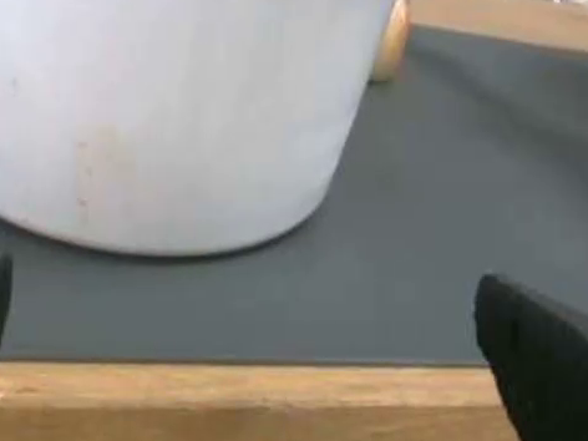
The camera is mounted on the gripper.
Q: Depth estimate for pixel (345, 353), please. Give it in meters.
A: 0.212 m
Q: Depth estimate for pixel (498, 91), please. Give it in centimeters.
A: 50.2 cm
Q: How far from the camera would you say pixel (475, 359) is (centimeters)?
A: 23.0 cm
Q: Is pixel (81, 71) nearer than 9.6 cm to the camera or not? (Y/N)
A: N
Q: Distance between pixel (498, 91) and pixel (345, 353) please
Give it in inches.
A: 13.3 in
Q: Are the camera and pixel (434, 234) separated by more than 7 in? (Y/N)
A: Y
